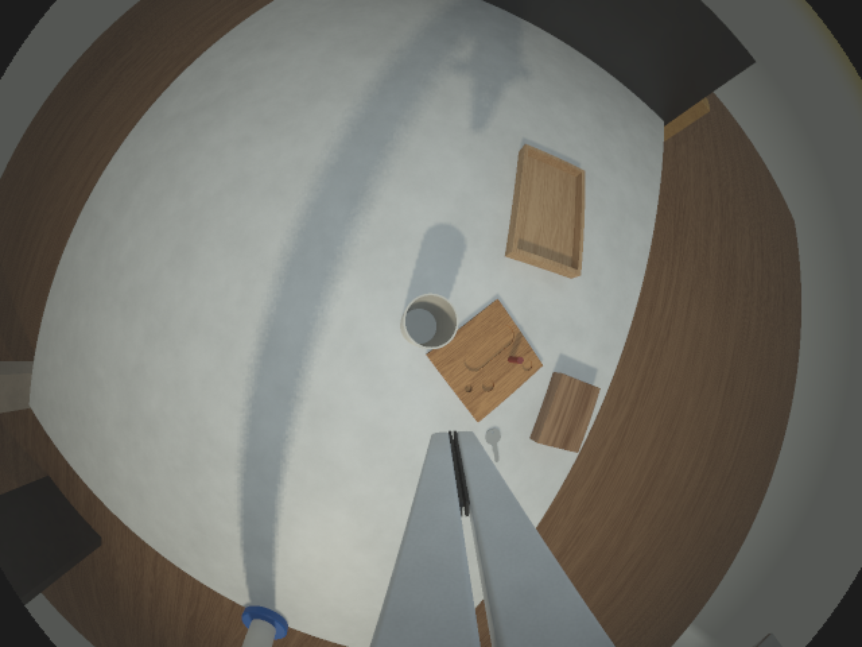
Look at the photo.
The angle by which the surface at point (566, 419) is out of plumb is 90°.
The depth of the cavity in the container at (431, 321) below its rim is 93 millimetres.
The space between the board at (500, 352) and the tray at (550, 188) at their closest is 67 millimetres.
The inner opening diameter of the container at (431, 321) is 53 millimetres.
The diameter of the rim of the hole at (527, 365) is 17 millimetres.
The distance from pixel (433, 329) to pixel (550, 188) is 310 millimetres.
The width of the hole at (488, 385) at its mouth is 18 millimetres.
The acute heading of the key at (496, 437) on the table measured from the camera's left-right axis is 79°.
